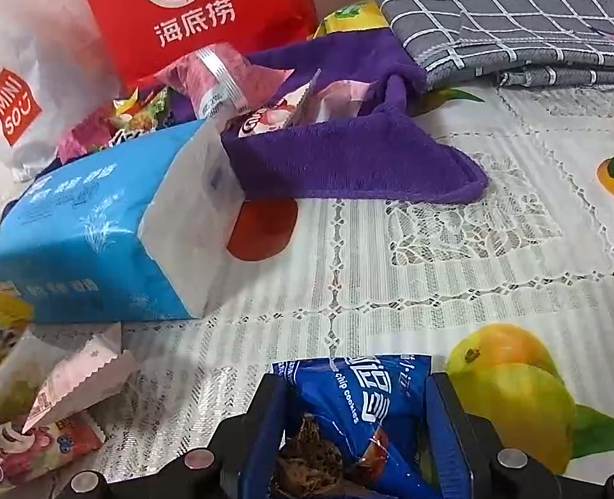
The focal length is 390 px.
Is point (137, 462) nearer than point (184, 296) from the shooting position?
Yes

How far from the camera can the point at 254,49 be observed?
1.219 feet

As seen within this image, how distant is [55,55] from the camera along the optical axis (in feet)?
1.168

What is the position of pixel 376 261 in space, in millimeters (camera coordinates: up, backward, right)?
(-5, -166, 30)

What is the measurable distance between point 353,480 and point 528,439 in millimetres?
54

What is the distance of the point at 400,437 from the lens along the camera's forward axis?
99 millimetres

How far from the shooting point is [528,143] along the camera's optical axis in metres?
0.200

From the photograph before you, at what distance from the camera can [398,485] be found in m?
0.091

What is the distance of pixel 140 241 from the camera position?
140 mm

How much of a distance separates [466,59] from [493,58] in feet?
0.068

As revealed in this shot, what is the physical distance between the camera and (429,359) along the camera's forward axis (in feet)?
0.381

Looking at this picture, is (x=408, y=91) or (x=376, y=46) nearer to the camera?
(x=408, y=91)

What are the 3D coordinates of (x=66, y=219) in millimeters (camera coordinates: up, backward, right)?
(16, -157, -111)

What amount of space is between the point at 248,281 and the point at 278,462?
0.093m

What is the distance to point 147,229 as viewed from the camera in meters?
0.143

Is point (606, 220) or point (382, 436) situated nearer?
point (382, 436)

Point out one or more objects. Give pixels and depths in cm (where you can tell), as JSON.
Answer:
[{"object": "blue chocolate-chip cookie packet", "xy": [354, 425], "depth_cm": 10.0}, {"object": "folded grey checked cloth", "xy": [533, 9], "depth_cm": 28.5}, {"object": "white Miniso bag", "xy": [3, 67]}, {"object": "tissue pack", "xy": [112, 233], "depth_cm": 14.1}, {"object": "purple towel", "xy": [348, 150], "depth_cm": 19.1}]

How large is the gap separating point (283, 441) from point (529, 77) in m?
0.291
